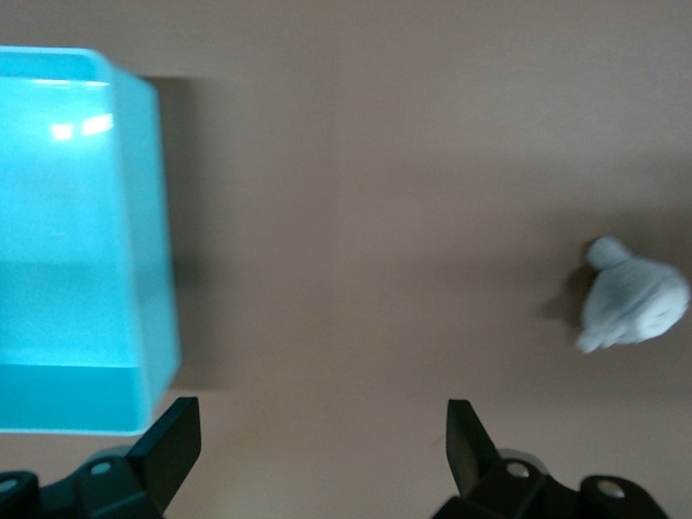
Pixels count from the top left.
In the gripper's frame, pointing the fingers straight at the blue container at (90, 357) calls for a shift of 0.280 metres left and 0.068 metres down.
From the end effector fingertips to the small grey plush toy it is 0.358 metres.
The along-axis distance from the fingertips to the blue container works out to 0.296 metres.
